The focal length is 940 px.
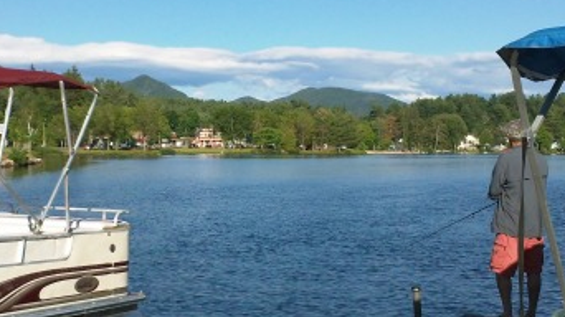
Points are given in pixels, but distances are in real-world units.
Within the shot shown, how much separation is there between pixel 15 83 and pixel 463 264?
1564 centimetres

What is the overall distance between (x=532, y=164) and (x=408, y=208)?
129 ft

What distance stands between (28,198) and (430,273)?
2313 cm

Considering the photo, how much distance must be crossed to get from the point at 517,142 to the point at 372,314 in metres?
8.14

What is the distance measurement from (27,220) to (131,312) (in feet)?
7.14

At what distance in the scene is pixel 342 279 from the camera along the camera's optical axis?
22268 mm

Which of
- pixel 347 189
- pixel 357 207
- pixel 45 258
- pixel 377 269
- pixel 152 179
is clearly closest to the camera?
pixel 45 258

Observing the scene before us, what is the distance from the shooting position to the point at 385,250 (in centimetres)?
2800

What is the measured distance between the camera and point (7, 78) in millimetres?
12169

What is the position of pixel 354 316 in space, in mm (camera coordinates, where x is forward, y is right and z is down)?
(17745, 1336, 2957)

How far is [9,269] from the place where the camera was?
12.2 meters

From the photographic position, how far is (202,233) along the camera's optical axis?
3178cm

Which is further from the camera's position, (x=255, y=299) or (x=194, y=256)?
(x=194, y=256)

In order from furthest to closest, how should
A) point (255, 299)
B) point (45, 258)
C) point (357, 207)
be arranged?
1. point (357, 207)
2. point (255, 299)
3. point (45, 258)

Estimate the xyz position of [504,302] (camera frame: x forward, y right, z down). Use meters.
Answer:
(11.28, 2.60, 1.70)

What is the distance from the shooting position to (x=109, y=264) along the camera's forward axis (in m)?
14.0

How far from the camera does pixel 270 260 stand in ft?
84.1

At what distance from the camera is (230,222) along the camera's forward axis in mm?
36719

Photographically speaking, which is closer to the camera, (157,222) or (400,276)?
(400,276)

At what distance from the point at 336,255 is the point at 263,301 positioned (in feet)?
25.7

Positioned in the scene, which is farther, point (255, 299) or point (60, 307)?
point (255, 299)

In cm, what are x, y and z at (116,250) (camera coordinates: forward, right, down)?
(1416, -253, 140)

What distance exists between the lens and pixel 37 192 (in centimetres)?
4906
